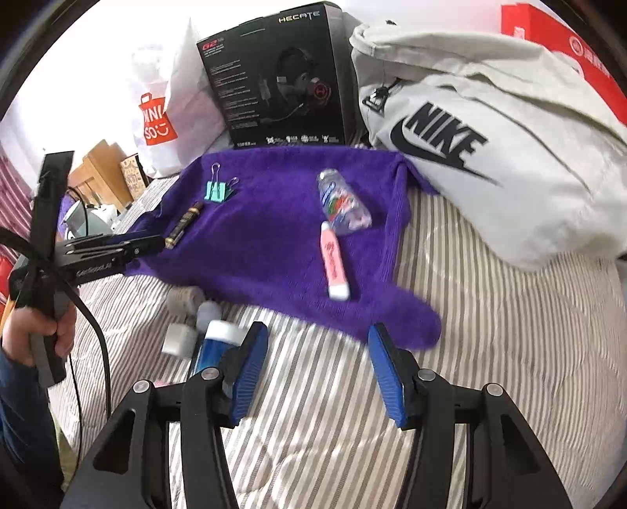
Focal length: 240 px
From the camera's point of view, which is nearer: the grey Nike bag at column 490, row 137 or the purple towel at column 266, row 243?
The grey Nike bag
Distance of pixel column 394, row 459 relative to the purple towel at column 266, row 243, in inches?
9.1in
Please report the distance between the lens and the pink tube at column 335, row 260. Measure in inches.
8.2in
